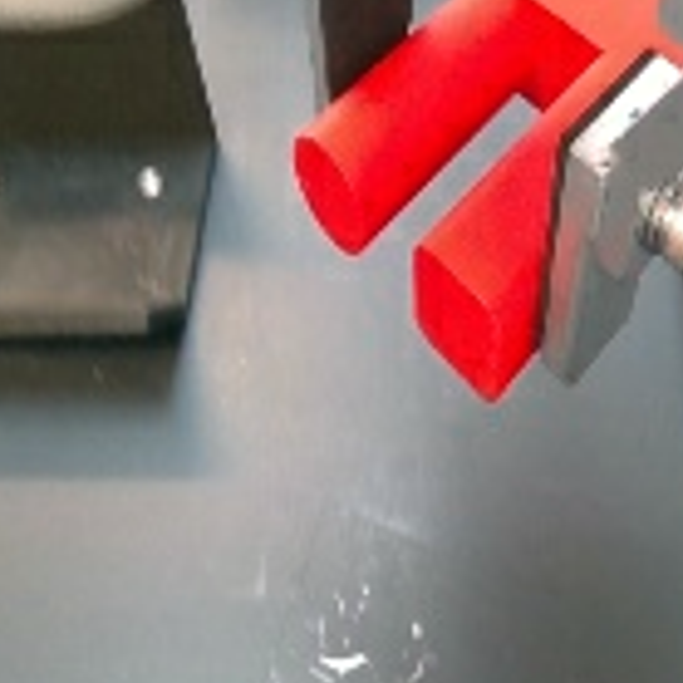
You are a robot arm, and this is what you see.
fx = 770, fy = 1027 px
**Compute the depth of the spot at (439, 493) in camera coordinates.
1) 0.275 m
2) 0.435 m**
1)

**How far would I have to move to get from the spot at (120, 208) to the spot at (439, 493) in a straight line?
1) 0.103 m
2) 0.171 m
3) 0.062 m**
2)

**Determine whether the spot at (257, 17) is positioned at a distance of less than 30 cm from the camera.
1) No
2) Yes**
1)

